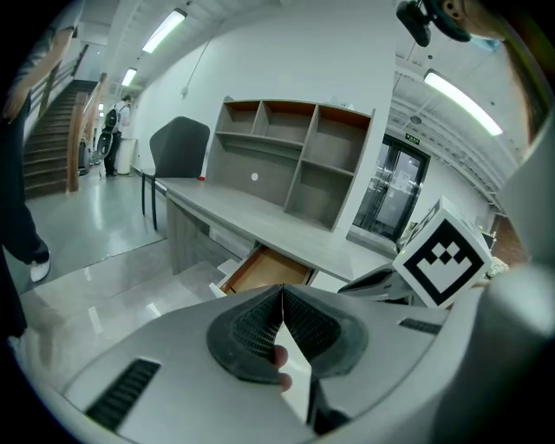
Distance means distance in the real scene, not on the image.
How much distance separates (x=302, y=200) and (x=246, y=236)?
417 millimetres

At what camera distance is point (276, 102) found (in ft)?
1.80

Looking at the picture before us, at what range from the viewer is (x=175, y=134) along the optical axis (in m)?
0.58

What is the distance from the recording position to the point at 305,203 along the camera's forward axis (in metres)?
0.72

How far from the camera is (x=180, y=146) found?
0.66 meters

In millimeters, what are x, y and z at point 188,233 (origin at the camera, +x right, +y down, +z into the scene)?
(-636, 96, 824)

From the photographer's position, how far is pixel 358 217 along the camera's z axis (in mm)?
2956

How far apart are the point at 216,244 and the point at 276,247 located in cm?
67.2

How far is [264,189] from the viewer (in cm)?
80.2

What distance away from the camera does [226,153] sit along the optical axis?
0.85 m

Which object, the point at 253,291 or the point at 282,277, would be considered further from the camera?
the point at 282,277

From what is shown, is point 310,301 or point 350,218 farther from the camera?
point 350,218

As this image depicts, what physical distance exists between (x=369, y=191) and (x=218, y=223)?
11.083 feet

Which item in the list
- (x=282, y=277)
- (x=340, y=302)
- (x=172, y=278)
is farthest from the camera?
(x=172, y=278)

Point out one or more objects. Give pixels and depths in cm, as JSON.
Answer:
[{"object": "dark chair", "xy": [178, 146], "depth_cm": 64.2}]

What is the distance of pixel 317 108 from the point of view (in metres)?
0.48

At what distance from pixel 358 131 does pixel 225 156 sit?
848 mm

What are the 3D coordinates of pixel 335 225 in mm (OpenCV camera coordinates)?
(259, 22, 569)
